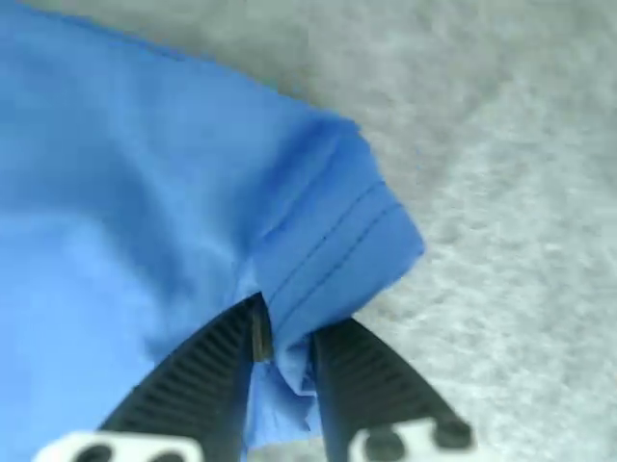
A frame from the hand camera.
Of the pair point column 525, row 158 and point column 554, row 423, the one farther out is point column 554, row 423.
The range from the camera to point column 304, row 132 is 129 millimeters.
Seen from the camera, point column 269, row 396 lies at a depth of 145 millimeters.
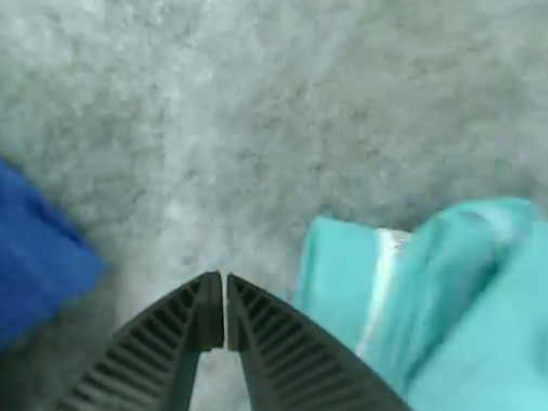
Of the pair point column 539, row 171 and point column 125, row 9, the one farther out is point column 539, row 171.
The range from the camera to point column 122, row 227 is 145 millimeters.
Seen from the camera, point column 441, row 66 lies at a depth of 143 millimeters.
